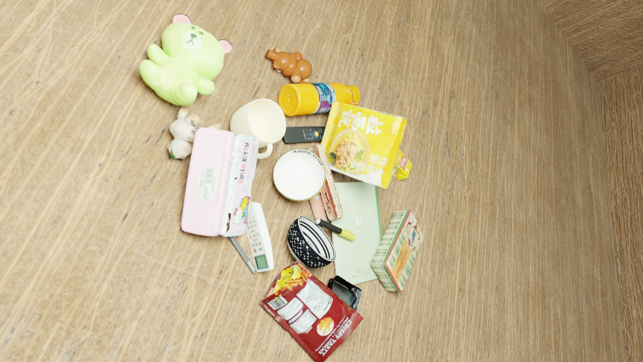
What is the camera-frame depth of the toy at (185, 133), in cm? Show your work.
Opposite edges: (186, 108), (172, 159)
Actual size across the view ≈ 10.1 cm
Apparent size = √((186 - 172)² + (159 - 108)²) = 53 px
Focal length ≈ 460 px
Depth = focal length × actual size / apparent size = 460 × 10.1 / 53 = 87.7 cm
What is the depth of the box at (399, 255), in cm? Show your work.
Opposite edges: (411, 212), (382, 285)
Actual size across the view ≈ 20.9 cm
Apparent size = √((411 - 382)² + (285 - 212)²) = 79 px
Depth = focal length × actual size / apparent size = 460 × 20.9 / 79 = 121.7 cm
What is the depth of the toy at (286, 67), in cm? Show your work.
Opposite edges: (267, 50), (308, 82)
Actual size across the view ≈ 12.9 cm
Apparent size = √((308 - 267)² + (82 - 50)²) = 52 px
Depth = focal length × actual size / apparent size = 460 × 12.9 / 52 = 114.1 cm
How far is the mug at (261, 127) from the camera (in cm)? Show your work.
Opposite edges: (234, 113), (272, 151)
Actual size across the view ≈ 11.6 cm
Apparent size = √((272 - 234)² + (151 - 113)²) = 54 px
Depth = focal length × actual size / apparent size = 460 × 11.6 / 54 = 98.8 cm
